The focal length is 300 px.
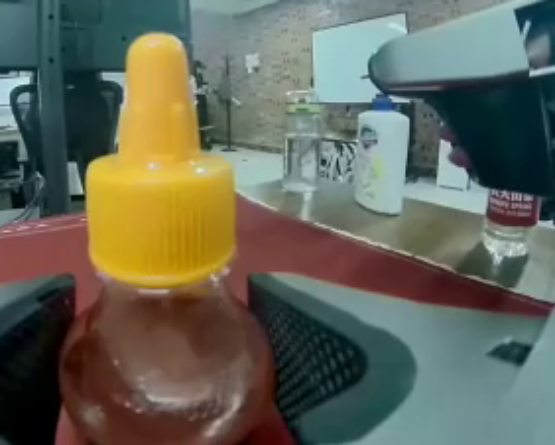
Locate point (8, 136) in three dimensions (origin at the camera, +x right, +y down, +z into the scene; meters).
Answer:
(-1.999, -0.540, 1.592)

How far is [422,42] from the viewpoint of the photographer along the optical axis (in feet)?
0.46

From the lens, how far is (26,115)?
98.1cm

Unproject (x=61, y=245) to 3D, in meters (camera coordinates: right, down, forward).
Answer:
(-0.251, 0.043, 0.307)

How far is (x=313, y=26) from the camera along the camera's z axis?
4209 mm

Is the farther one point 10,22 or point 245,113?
point 245,113

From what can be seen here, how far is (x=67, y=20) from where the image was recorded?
0.49 meters

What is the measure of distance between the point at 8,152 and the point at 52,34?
2.42m

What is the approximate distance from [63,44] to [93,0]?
15.6 cm

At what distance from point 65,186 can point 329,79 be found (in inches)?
150.11

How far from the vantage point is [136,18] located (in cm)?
63.4

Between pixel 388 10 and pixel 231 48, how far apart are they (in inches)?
112.04

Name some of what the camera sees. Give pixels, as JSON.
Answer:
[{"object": "bottle", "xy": [164, 367]}]

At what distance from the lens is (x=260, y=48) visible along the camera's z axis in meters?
4.82

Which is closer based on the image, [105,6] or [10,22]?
[10,22]

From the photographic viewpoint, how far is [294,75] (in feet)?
15.17

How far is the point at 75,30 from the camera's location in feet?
1.68

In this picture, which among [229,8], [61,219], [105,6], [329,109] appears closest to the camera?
[61,219]
